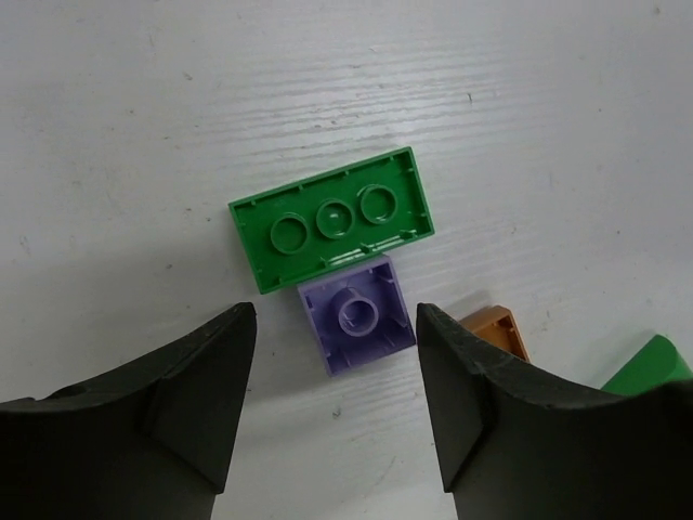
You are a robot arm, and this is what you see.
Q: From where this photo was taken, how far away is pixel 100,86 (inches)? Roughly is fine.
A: around 5 in
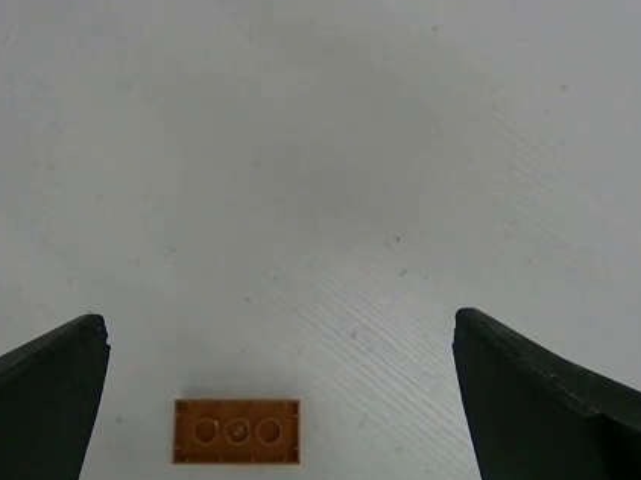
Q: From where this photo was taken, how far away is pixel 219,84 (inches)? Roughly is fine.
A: around 14 in
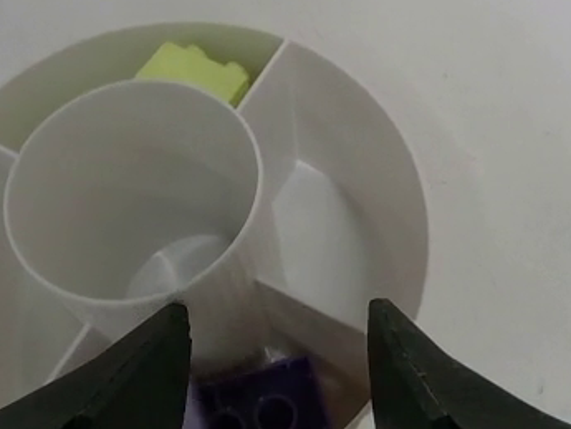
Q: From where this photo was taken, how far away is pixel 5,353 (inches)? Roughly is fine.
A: around 9 in
